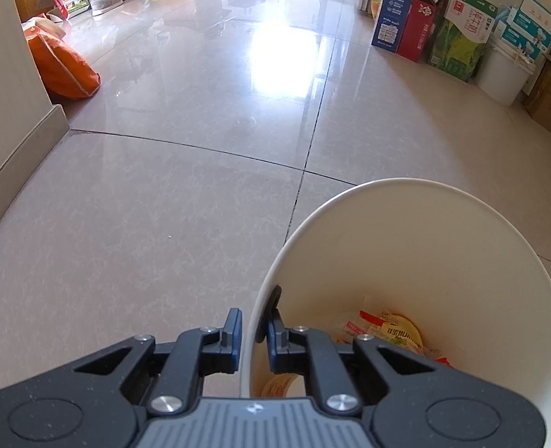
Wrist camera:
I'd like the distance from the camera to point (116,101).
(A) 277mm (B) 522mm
(B) 522mm
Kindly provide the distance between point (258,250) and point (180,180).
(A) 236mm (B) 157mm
(B) 157mm
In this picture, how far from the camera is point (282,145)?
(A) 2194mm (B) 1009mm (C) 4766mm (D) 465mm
(D) 465mm
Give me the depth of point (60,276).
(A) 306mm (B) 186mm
(A) 306mm
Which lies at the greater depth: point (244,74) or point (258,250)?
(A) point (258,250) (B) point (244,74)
(B) point (244,74)
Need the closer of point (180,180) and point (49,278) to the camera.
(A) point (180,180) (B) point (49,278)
(B) point (49,278)
